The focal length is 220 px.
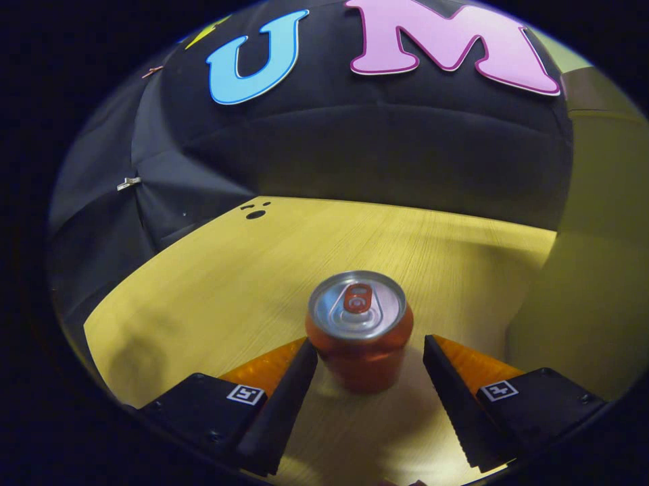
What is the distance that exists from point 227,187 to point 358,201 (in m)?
0.451

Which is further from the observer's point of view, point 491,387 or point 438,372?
point 438,372

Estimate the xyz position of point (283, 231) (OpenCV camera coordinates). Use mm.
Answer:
(-87, -27, 452)

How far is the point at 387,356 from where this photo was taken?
0.322ft

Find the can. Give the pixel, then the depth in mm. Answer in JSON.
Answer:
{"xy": [357, 331], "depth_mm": 98}

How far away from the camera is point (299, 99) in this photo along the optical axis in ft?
1.145

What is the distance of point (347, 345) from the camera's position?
97mm

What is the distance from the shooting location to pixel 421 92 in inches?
9.72

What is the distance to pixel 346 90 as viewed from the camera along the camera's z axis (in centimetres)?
30.2

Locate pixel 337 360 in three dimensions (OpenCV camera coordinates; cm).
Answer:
(0.4, 7.4, 10.4)

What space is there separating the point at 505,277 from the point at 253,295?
14.46 inches

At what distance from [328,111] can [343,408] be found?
0.506 metres

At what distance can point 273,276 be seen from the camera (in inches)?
12.76

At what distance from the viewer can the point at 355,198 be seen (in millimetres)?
518

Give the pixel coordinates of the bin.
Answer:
(616, 270)

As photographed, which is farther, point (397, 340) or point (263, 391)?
point (397, 340)

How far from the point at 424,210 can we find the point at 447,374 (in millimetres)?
437

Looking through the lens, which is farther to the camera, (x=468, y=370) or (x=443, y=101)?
(x=443, y=101)

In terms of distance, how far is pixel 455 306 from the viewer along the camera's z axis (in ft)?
0.698
